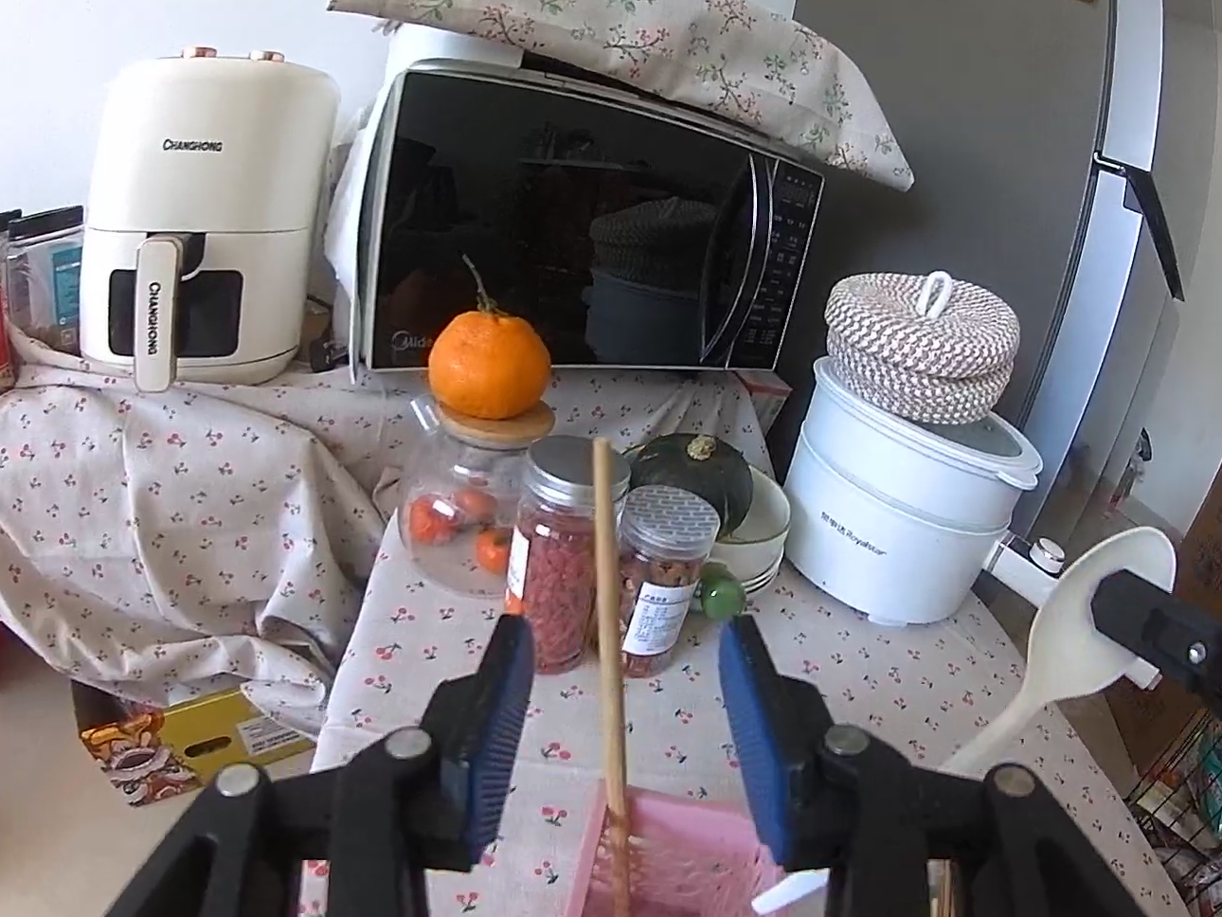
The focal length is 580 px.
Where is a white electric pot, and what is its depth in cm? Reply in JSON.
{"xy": [899, 508], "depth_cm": 42.0}
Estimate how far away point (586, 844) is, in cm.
17.6
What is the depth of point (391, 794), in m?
0.07
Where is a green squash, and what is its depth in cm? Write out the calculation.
Pixel: (699, 465)
Opposite edges: (641, 445), (751, 504)
Size in pixels = √((751 − 641)² + (504 − 445)²) = 125 px
Physical size ≈ 9.9 cm
Distance = focal length × physical size ÷ size in pixels = 580 × 9.9 ÷ 125 = 45.9 cm
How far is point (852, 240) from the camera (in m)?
0.71
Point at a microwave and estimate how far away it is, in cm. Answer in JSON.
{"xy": [647, 229], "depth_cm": 49.2}
